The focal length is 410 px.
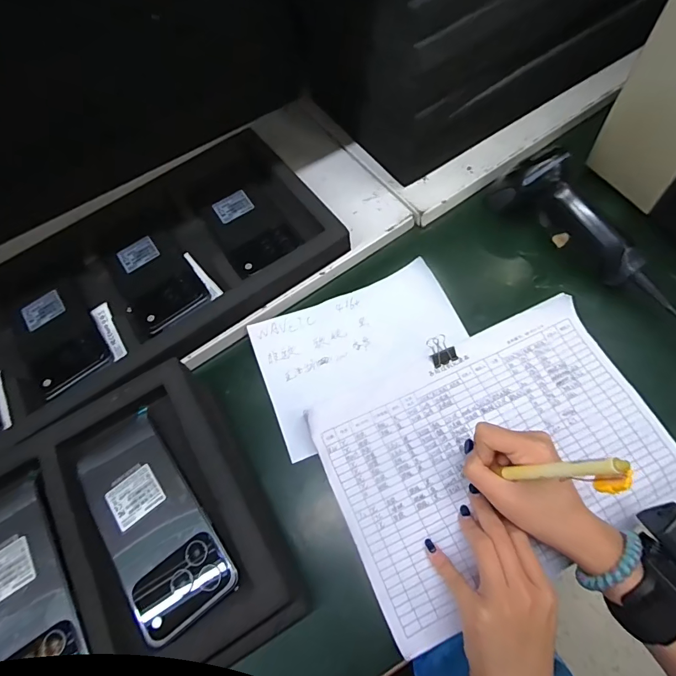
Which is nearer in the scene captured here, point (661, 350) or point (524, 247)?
point (661, 350)

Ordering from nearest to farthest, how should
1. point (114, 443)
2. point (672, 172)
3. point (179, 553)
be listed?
point (179, 553)
point (114, 443)
point (672, 172)

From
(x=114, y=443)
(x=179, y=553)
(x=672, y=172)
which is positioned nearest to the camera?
(x=179, y=553)

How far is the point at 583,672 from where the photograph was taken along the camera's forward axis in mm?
871

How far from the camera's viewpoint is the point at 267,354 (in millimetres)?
422

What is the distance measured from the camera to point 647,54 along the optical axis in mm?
348

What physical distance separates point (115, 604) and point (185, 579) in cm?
5.3

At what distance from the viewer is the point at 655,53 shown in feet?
1.123

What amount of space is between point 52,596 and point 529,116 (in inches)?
26.73

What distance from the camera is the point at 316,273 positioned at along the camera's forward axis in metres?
0.439

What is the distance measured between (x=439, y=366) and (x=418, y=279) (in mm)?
98

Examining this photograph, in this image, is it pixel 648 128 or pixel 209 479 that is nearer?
pixel 209 479

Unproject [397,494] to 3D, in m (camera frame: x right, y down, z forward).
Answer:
(0.053, 0.139, 0.361)

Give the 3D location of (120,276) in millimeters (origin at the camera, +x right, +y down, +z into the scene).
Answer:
(-240, -67, 449)

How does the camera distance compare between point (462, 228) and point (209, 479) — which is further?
point (462, 228)

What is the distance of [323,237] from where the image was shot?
1.389 ft

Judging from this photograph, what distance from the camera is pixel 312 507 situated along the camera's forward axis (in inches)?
14.32

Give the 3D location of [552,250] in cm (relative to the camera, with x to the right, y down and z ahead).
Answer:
(24.0, -9.8, 45.5)

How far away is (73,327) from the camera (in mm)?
427

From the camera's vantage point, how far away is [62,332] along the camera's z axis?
0.425 meters

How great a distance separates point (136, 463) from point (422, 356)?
27.8cm

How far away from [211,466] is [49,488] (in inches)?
5.42

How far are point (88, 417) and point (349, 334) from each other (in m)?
0.250
